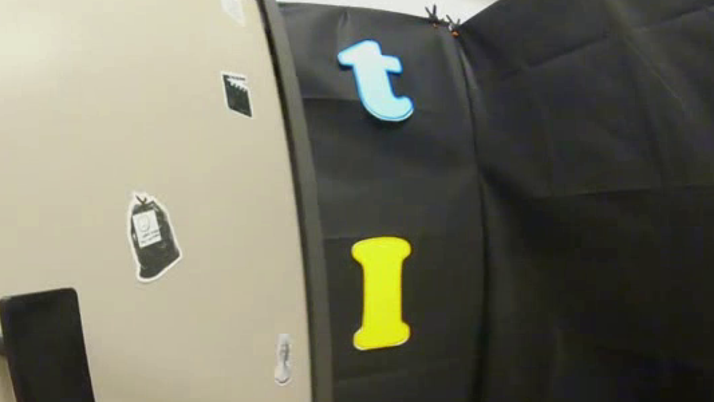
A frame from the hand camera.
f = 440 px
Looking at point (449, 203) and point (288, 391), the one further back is point (449, 203).
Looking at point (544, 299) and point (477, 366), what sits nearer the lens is point (544, 299).
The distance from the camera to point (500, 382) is 102.0cm.
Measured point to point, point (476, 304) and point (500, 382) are 24.7cm apart.
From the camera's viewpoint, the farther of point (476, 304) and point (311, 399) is point (476, 304).
